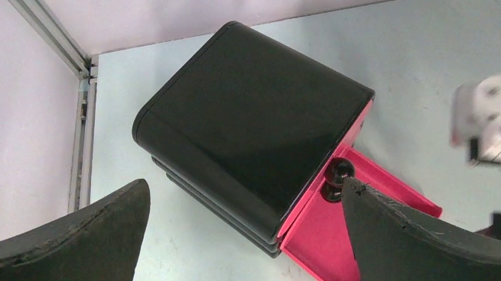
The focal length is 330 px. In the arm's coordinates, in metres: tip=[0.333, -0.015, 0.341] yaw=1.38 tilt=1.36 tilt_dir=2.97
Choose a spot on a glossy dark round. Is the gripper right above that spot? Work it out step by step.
Glossy dark round: at (343, 167)
Going straight down, the gripper lands at: (272, 270)
Offset right in the image ≈ 0.079 m
Offset up in the image ≈ 0.078 m
Image right, in the arm's axes = (cos(yaw), sin(yaw)) = (cos(1.38), sin(1.38)) = (0.190, 0.982)
Image up, in the arm's axes = (-sin(yaw), cos(yaw)) = (-0.982, 0.190)
Move = offset right × image right + offset up × image up = 0.079 × (0.190, 0.982) + 0.078 × (-0.982, 0.190) = (-0.062, 0.092) m
Target = tip + move = (0.333, -0.015) + (-0.062, 0.092) = (0.271, 0.077) m
Length of the move = √((-0.062)² + 0.092²) = 0.111 m
Lined up (within 0.02 m)? 0.111 ≥ 0.02, so no
